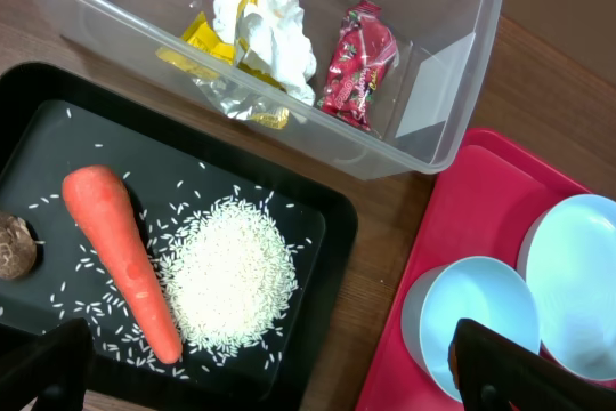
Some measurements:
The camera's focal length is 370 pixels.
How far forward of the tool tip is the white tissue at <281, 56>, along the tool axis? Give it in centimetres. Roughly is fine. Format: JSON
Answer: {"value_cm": 24}
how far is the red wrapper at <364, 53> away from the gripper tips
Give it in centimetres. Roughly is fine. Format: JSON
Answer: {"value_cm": 29}
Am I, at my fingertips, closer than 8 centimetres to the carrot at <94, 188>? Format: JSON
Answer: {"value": false}
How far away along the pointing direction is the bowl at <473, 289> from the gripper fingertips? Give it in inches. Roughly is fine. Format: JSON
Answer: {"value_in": 8}
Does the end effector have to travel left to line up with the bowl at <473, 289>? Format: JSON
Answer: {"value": false}
